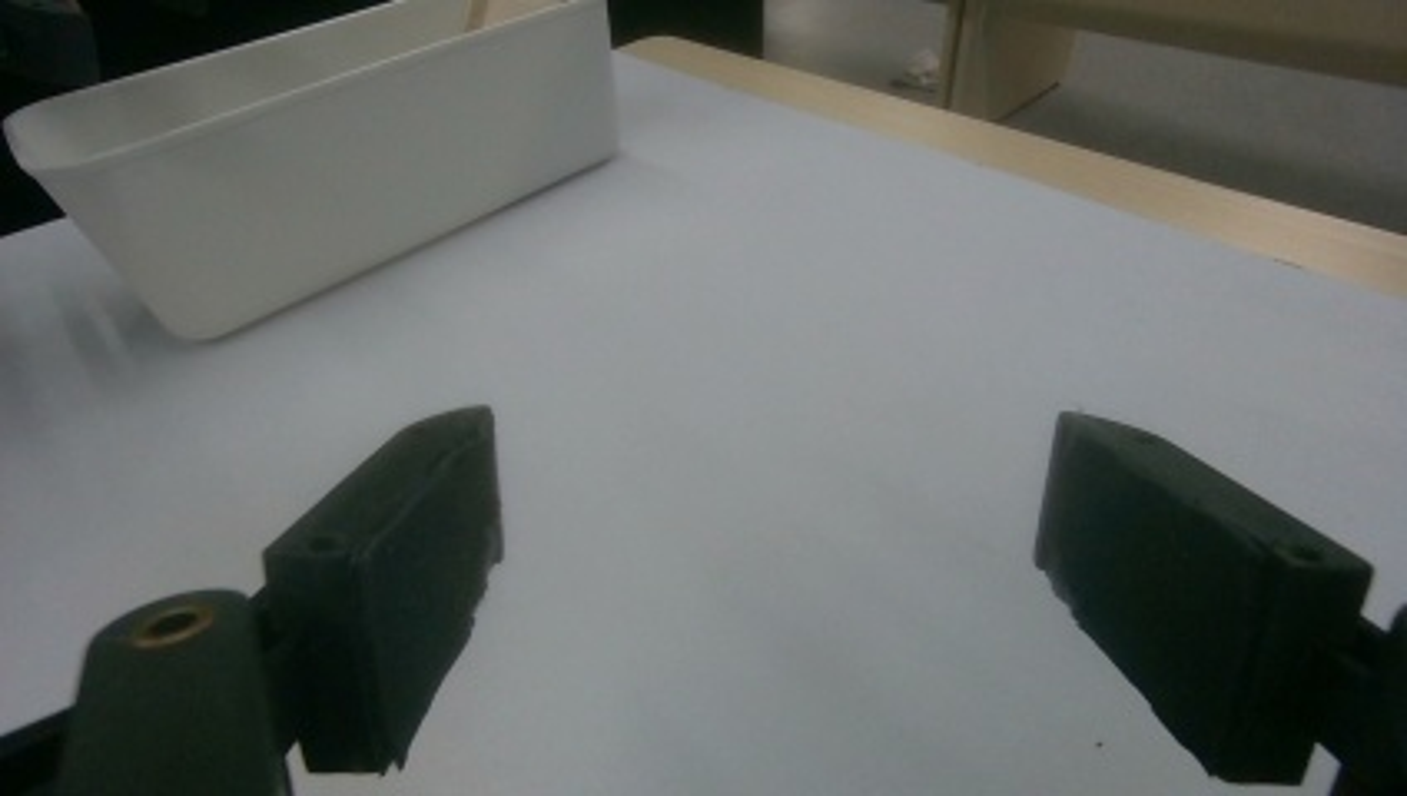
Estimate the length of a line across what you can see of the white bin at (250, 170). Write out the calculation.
True span: about 25.9 cm
Edges: (85, 231), (612, 83)
Span in pixels = sqrt((612 - 85)^2 + (231 - 83)^2) = 547 px
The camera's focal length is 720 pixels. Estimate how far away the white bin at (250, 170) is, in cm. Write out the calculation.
Distance = focal length * true span / span in pixels = 720 * 25.9 / 547 = 34.1 cm
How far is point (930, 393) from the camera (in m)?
0.278
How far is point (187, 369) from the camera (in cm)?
32.7
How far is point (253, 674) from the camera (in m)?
0.055
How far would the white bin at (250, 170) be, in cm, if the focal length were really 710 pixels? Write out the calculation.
Distance = focal length * true span / span in pixels = 710 * 25.9 / 547 = 33.6 cm
